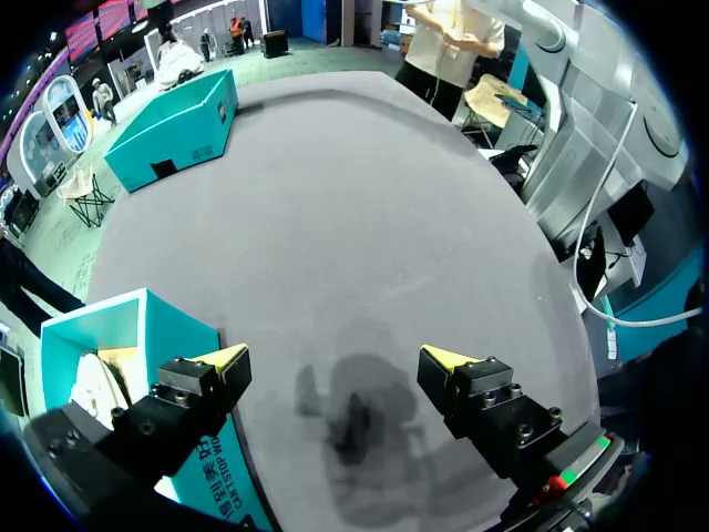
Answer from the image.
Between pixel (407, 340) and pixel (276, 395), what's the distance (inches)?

Around 6.6 inches.

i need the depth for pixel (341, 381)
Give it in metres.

Looks like 0.243 metres.

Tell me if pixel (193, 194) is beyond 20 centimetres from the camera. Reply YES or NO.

YES.

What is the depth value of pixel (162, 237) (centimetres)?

Depth: 32.9 centimetres.

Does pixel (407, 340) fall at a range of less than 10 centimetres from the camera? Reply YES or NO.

NO.

